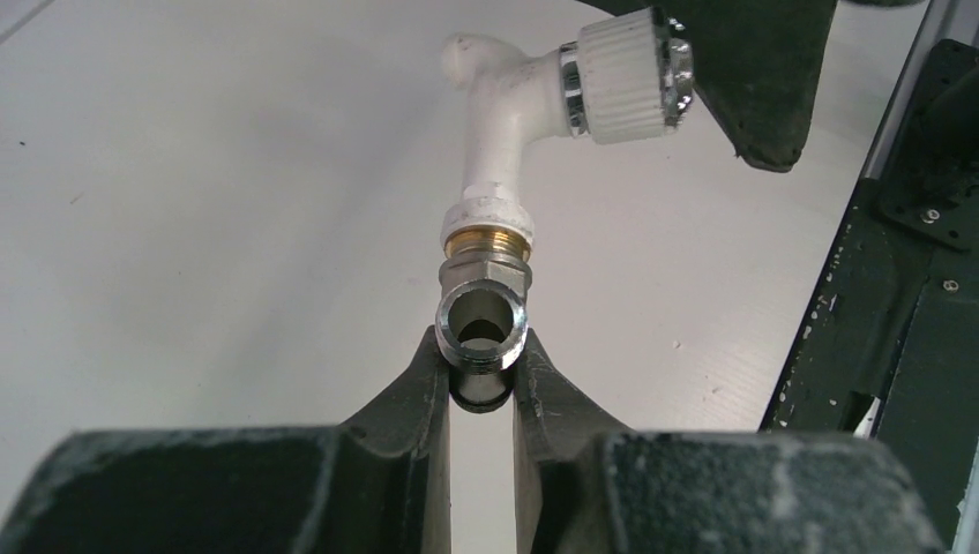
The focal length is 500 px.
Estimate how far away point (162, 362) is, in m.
0.344
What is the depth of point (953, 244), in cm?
36.2
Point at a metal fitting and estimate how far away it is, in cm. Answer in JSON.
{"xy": [484, 271], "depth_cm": 12.8}
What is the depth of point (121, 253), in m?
0.373
